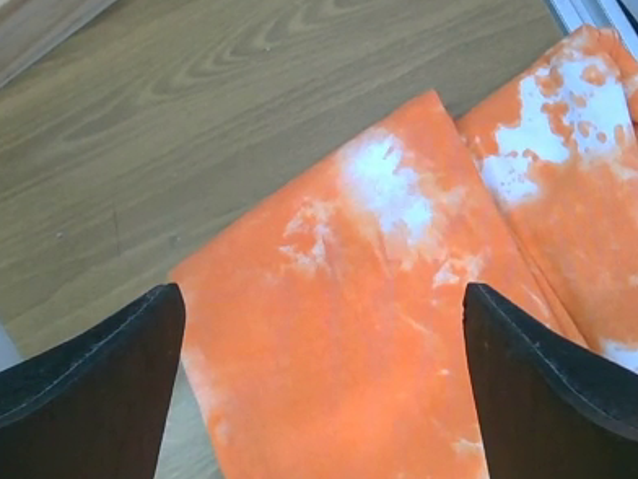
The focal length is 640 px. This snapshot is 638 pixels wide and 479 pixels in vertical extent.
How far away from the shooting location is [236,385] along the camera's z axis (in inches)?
12.02

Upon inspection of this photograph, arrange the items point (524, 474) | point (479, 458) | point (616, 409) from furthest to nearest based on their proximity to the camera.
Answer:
point (479, 458)
point (524, 474)
point (616, 409)

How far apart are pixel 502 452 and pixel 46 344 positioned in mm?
308

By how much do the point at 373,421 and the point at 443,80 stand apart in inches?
7.32

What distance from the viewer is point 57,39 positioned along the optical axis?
386mm

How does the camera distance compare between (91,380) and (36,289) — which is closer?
(91,380)

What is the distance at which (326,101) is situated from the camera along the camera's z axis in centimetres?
35.9

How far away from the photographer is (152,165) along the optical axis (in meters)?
0.368

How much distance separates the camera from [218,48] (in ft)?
1.228

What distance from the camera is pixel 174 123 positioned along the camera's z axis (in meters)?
0.370

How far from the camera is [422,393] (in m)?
0.300

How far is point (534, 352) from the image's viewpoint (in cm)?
9.8

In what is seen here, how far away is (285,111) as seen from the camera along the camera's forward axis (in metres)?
0.362

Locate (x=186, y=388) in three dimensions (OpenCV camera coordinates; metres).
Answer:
(-0.070, 0.079, 0.344)

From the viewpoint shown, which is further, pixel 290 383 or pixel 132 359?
pixel 290 383

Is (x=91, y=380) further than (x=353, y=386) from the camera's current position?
No

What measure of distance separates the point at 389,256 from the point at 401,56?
125 millimetres

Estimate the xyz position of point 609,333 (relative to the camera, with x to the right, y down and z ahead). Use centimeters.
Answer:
(12.8, 4.1, 27.7)

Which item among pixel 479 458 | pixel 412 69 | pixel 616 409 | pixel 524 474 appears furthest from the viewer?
pixel 412 69

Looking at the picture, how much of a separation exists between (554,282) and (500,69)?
12.9cm

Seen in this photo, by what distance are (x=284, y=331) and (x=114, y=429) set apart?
198mm

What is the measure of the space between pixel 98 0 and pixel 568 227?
0.296 m

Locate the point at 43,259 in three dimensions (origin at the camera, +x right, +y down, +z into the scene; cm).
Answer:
(-15.6, 1.1, 36.7)
